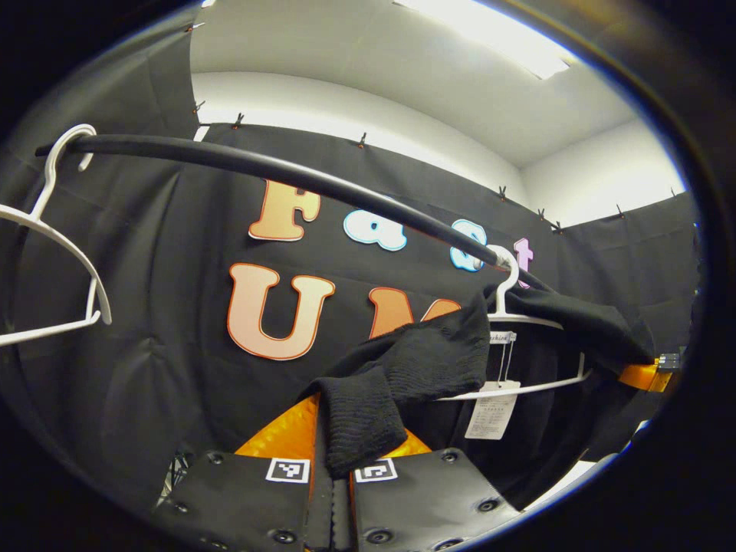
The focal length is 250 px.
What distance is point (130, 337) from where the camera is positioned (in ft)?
1.403

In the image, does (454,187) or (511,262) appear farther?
(454,187)

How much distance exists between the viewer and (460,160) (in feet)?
6.167

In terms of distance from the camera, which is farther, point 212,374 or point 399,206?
point 212,374

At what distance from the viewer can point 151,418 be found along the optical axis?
1.336 feet

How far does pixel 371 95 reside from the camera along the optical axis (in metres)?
1.727

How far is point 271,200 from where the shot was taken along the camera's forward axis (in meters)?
0.773

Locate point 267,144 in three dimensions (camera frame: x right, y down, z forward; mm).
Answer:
(-417, -664, 866)

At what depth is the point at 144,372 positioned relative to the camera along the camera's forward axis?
1.469ft

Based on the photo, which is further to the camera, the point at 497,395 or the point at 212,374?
the point at 212,374

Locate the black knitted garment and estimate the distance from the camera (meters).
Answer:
(425, 360), 0.142 meters

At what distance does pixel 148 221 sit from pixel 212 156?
2.300 feet

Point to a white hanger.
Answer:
(501,303)

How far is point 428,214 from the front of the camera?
940 millimetres

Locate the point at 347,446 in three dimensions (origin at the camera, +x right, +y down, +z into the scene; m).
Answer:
(-0.005, 0.077, 0.075)

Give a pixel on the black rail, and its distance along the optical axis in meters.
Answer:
[272,172], 0.141 meters

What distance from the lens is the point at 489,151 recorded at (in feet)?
6.820

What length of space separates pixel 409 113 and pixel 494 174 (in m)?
1.047

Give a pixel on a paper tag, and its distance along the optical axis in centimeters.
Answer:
(491, 414), 20.4 centimeters

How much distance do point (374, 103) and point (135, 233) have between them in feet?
7.255

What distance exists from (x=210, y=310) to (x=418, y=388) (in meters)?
0.718
